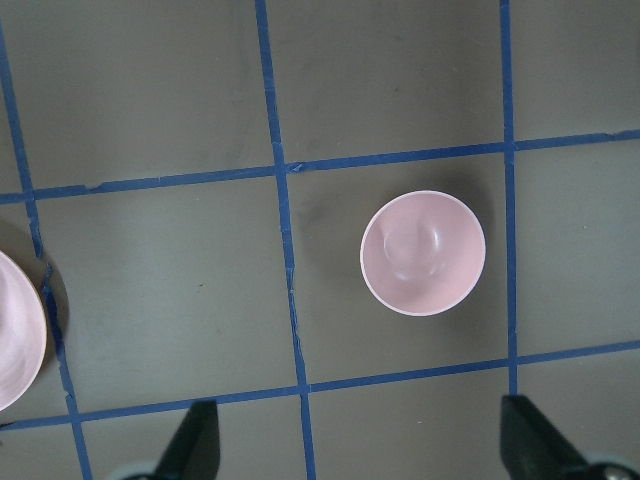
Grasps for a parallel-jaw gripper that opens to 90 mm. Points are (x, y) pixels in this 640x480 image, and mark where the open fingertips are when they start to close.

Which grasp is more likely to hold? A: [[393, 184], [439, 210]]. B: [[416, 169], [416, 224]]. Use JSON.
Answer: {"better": "B", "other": "slips"}

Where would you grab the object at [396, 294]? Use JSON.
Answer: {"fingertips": [[423, 236], [456, 190]]}

